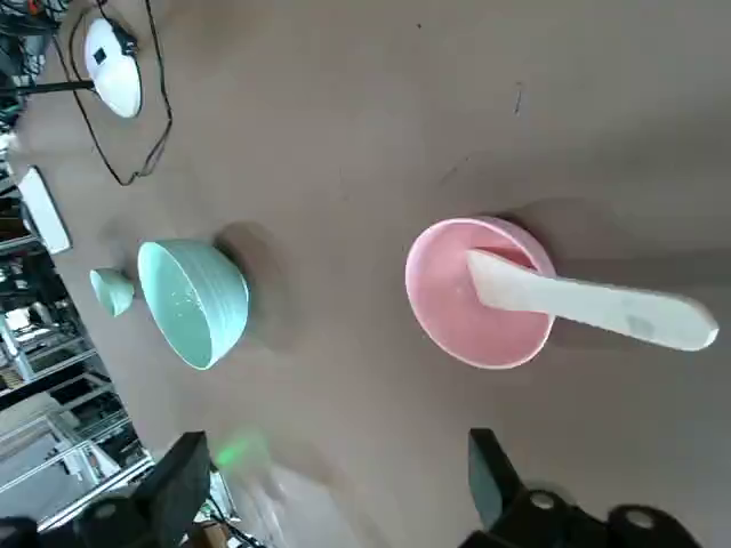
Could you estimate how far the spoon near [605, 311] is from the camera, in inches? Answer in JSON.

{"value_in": 9.3}

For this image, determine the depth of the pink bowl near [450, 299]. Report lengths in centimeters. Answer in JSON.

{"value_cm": 37.8}

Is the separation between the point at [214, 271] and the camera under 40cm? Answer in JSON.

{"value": false}

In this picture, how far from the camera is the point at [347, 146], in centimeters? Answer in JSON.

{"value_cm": 43.1}

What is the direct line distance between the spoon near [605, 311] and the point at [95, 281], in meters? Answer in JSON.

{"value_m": 1.083}

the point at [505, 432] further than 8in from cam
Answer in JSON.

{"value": true}

